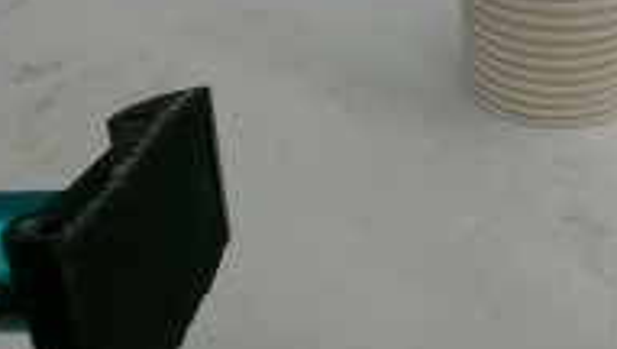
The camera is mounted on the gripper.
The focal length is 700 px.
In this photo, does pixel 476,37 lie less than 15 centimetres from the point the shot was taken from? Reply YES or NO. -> NO
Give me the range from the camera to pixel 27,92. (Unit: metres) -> Roughly 0.321 metres
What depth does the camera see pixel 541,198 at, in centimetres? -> Roughly 22.2 centimetres
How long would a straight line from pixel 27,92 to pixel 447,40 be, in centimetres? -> Roughly 18.0 centimetres
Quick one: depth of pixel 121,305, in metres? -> Roughly 0.082 metres
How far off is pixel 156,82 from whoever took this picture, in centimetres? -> Roughly 31.2 centimetres
